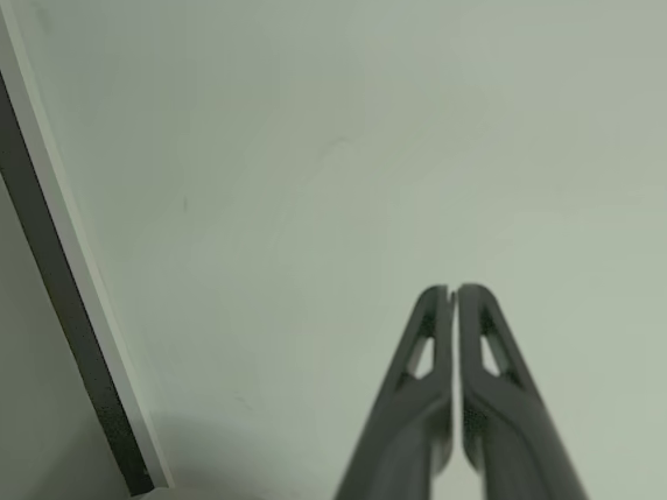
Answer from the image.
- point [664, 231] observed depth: 23 inches
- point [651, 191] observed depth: 22 inches
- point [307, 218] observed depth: 26 inches
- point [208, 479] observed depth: 36 inches
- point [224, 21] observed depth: 23 inches
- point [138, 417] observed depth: 33 inches
